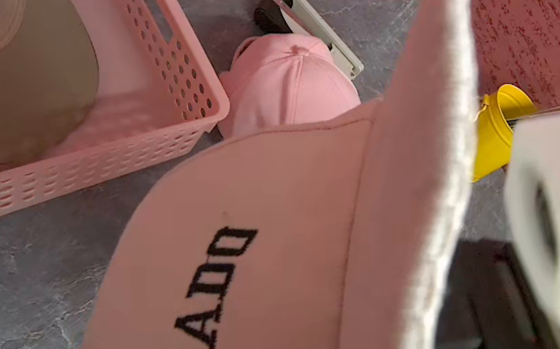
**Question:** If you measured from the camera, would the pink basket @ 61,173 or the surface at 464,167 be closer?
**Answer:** The surface at 464,167.

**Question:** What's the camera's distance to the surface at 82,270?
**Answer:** 39.7 cm.

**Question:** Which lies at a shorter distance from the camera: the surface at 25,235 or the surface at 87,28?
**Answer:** The surface at 25,235.

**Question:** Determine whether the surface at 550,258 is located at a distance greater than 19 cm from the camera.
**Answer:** No.

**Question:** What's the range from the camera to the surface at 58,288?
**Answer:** 38.4 cm.

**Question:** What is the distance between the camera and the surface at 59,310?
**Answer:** 37.9 cm.

